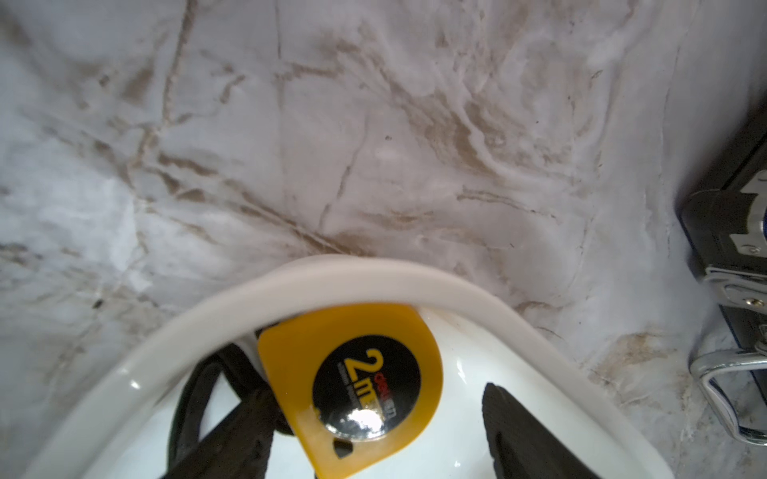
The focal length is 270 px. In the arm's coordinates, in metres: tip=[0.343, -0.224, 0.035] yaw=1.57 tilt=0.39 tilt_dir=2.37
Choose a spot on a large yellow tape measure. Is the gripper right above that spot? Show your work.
Large yellow tape measure: at (352, 363)
Where the gripper would land: (379, 401)
Gap right in the image ≈ -0.010 m
Gap up in the image ≈ 0.019 m
Image right, in the arm's axes = (cos(yaw), sin(yaw)) = (cos(1.57), sin(1.57)) = (0.001, 1.000)
Image up, in the arm's axes = (-sin(yaw), cos(yaw)) = (-1.000, 0.001)
Move = gap right × image right + gap up × image up = -0.010 × (0.001, 1.000) + 0.019 × (-1.000, 0.001) = (-0.019, -0.010) m
New position = tip + move = (0.343, -0.224) + (-0.019, -0.010) = (0.324, -0.234) m
Distance to move = √((-0.019)² + (-0.010)²) = 0.021 m
Lined up (within 0.02 m)? 0.021 ≥ 0.02, so no
